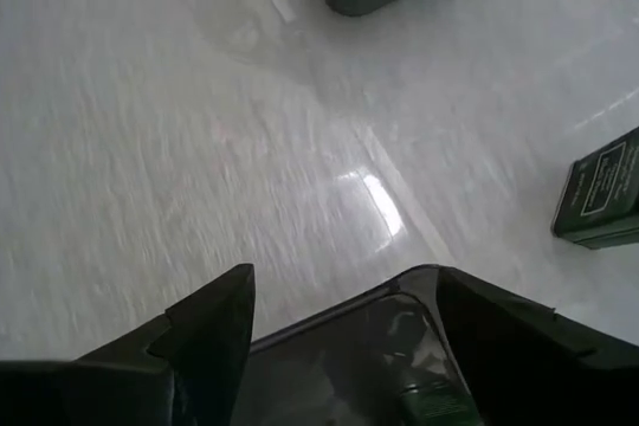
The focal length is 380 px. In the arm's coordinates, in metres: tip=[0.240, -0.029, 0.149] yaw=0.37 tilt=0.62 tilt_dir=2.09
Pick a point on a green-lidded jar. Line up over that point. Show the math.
Green-lidded jar: pixel (437, 407)
Going straight down, the gripper lands at: (351, 299)
Offset right in the image ≈ 0.052 m
Offset up in the image ≈ -0.066 m
Image right, in the arm's axes = (cos(yaw), sin(yaw)) = (cos(0.37), sin(0.37)) = (0.932, 0.362)
Image up, in the arm's axes = (-sin(yaw), cos(yaw)) = (-0.362, 0.932)
Move = offset right × image right + offset up × image up = 0.052 × (0.932, 0.362) + (-0.066) × (-0.362, 0.932) = (0.072, -0.043) m
New position = tip + move = (0.240, -0.029) + (0.072, -0.043) = (0.312, -0.072) m
Distance to move = √(0.072² + (-0.043)²) = 0.084 m
Lined up to begin with (within 0.02 m)? 0.084 ≥ 0.02, so no
